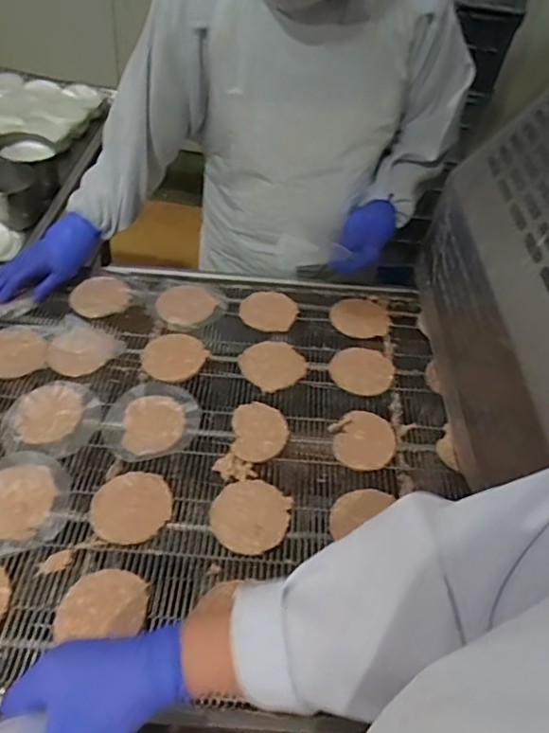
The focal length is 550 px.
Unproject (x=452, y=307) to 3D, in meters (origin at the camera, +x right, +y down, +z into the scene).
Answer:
(0.224, -0.074, 0.686)

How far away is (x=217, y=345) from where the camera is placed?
79.2 cm

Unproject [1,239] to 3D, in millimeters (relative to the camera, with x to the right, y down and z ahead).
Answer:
(-623, -290, 1245)

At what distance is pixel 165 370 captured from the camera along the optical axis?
0.751m

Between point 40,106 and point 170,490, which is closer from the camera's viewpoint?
point 170,490

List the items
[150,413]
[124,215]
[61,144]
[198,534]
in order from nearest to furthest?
[198,534] → [150,413] → [124,215] → [61,144]

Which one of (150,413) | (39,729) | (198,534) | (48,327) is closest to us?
(39,729)

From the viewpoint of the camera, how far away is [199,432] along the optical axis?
0.692m

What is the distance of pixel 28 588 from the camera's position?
0.548m

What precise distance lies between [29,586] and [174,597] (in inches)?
5.74

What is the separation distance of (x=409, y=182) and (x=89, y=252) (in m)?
0.531

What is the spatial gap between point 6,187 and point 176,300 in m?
0.734

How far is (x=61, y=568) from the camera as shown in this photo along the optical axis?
564mm

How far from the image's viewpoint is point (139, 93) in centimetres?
81.7

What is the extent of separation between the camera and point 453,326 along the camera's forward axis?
0.675 meters

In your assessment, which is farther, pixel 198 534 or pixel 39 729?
pixel 198 534

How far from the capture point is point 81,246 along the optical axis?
33.46 inches

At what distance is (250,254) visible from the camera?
99.5cm

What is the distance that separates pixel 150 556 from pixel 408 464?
322 millimetres

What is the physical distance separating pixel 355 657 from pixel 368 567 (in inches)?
2.17

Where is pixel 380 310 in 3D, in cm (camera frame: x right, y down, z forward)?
(16.6, -8.9, 85.8)

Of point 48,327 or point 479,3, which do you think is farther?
point 479,3

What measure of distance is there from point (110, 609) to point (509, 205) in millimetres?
612
